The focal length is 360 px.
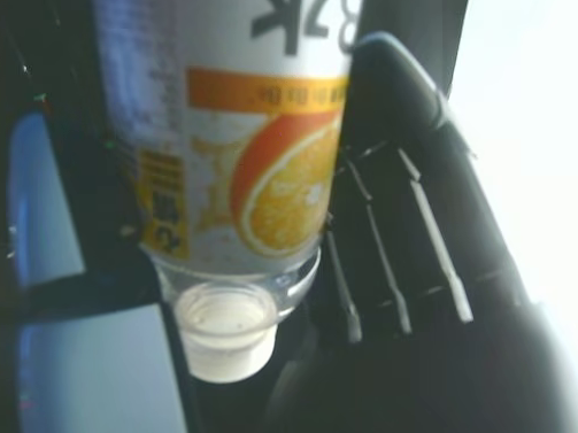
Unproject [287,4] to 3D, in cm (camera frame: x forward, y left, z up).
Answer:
(6.6, 0.0, 3.8)

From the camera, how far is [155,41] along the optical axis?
0.07 meters

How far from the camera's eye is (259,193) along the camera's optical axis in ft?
0.27

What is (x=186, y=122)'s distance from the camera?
7.4 centimetres

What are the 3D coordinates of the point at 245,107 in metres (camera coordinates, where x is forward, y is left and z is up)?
(0.073, 0.008, 0.021)

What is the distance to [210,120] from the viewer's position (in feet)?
0.24

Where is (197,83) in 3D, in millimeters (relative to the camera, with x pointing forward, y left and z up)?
(71, 17, 25)

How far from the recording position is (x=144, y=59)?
72mm

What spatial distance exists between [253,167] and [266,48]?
0.02m

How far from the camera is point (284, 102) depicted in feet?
0.24

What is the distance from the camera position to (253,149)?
0.08 m

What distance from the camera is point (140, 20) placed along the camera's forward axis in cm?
7.0

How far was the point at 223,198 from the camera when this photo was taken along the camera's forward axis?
8.1 cm
